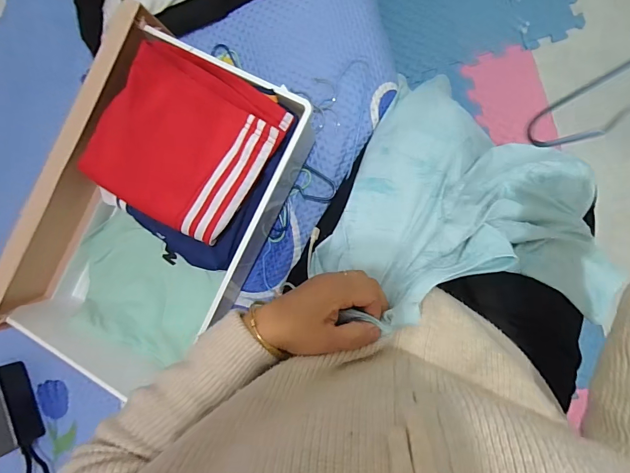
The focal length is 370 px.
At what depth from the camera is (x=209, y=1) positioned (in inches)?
22.59

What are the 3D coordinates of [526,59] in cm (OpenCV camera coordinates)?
(54.2, -45.5, 93.7)

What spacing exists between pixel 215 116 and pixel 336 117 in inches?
7.39

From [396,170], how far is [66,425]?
0.65 metres

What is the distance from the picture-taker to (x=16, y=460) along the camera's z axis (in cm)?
59.3

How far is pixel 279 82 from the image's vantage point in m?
0.56

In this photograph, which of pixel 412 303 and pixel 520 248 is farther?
pixel 520 248

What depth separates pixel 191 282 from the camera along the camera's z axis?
57.0 cm

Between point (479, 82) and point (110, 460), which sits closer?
point (110, 460)

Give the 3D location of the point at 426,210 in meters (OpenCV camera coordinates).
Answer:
(0.133, -0.032, 0.445)

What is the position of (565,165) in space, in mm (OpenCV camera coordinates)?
(352, -100, 521)

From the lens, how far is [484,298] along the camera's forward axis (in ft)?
1.52

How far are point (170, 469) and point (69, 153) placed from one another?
0.40m

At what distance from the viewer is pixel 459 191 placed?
0.46 meters

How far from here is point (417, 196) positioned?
1.486 feet

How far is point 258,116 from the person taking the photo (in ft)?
1.42

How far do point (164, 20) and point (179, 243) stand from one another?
0.38 meters

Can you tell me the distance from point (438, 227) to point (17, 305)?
0.57 m

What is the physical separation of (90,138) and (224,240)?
0.21 metres

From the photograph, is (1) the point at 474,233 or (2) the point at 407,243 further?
(1) the point at 474,233

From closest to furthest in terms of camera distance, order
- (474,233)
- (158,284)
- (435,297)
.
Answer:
(435,297) → (474,233) → (158,284)

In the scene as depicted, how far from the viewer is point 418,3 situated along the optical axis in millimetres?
949

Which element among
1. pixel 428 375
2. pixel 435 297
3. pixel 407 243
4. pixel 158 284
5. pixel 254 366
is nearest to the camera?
pixel 428 375
